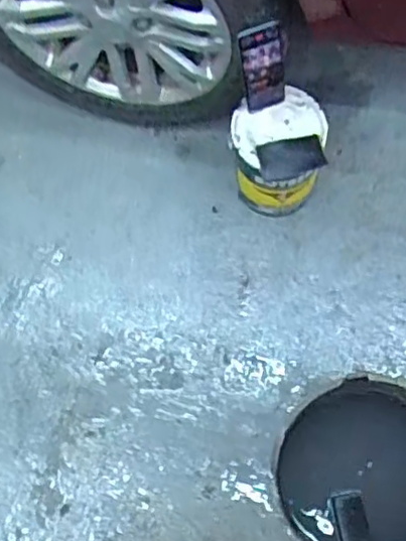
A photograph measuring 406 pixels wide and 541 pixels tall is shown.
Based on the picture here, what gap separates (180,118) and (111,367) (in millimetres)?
541

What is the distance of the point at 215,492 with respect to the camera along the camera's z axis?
1.24 metres

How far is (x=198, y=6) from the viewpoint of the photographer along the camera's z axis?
1.17m

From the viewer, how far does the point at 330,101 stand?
1510mm

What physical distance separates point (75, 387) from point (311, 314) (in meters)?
0.49

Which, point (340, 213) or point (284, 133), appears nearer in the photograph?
point (284, 133)

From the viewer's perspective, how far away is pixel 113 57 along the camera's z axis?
1.35 metres

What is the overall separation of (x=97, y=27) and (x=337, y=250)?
2.022ft

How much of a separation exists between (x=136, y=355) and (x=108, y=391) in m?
0.09

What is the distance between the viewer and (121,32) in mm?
1280

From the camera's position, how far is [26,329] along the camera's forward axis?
4.498 ft

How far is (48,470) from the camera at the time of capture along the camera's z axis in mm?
1279

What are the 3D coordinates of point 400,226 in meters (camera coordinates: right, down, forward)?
(0.423, -0.094, 1.406)

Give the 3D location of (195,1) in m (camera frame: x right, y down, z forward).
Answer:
(-0.007, -0.439, 1.165)

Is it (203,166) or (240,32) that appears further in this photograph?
(203,166)

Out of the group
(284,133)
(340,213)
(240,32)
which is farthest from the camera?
(340,213)

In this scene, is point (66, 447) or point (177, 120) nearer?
point (66, 447)

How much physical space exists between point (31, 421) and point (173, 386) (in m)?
0.28

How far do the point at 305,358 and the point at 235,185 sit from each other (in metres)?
0.40

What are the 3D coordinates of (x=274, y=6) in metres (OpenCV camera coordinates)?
(0.123, -0.437, 1.165)

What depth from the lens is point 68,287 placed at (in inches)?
55.08

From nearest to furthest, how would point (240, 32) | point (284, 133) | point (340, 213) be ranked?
point (240, 32) → point (284, 133) → point (340, 213)

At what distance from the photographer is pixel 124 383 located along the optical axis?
130.7 centimetres
